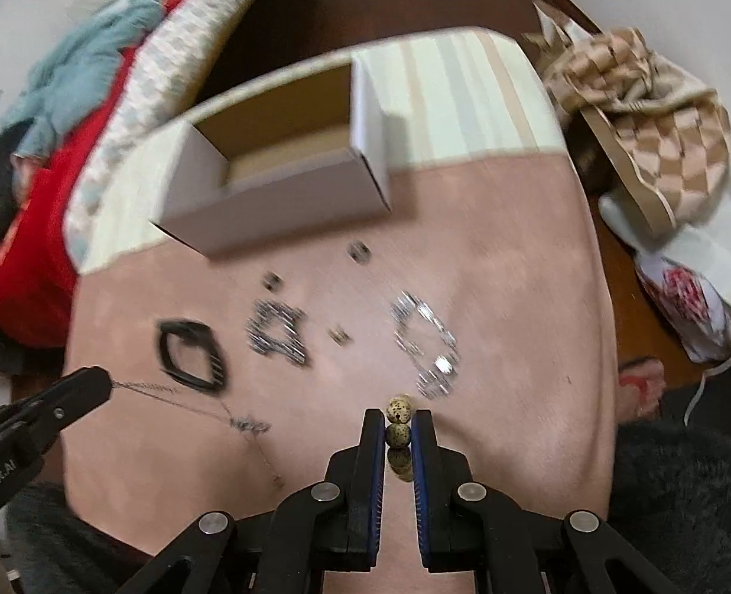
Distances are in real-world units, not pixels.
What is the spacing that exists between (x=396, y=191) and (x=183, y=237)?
0.184 m

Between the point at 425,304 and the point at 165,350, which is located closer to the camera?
the point at 425,304

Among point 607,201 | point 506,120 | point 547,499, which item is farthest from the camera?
point 607,201

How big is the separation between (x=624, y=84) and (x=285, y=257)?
25.86 inches

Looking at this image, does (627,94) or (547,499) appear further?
(627,94)

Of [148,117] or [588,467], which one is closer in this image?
[588,467]

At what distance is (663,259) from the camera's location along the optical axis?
0.466m

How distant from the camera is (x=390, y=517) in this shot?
0.646 ft

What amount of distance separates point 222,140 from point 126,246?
0.595 ft

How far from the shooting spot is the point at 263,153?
34.0 centimetres

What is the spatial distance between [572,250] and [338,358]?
0.177m

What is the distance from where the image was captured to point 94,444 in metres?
0.299

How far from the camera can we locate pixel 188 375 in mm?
271

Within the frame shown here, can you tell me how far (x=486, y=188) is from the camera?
0.829 ft

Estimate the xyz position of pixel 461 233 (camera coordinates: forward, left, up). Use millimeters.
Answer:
(246, -67, 45)

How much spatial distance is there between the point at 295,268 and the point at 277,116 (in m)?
0.155

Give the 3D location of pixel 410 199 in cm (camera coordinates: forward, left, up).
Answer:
(26.9, -3.3, 7.4)

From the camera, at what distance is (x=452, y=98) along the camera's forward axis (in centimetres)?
29.3

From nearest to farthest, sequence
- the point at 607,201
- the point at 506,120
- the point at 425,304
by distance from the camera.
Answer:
the point at 425,304 → the point at 506,120 → the point at 607,201

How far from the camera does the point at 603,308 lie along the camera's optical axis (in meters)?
0.219

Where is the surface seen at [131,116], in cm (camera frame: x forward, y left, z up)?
(51.4, 44.0, 34.2)

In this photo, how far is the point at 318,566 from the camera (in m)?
0.059

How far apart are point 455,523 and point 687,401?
2.225 feet
